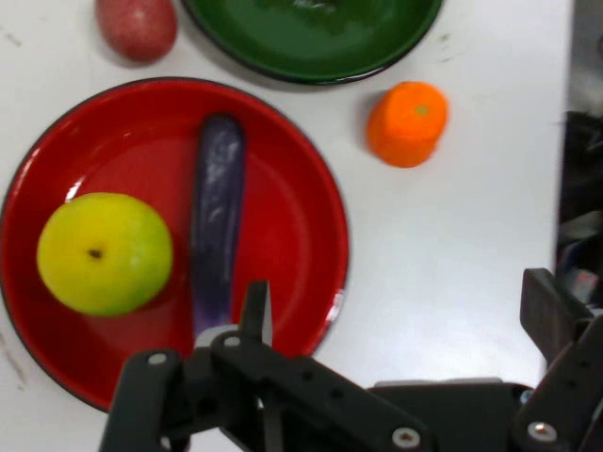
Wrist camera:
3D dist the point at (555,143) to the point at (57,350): 41.1 centimeters
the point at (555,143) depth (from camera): 47.1 centimeters
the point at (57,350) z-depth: 38.6 centimeters
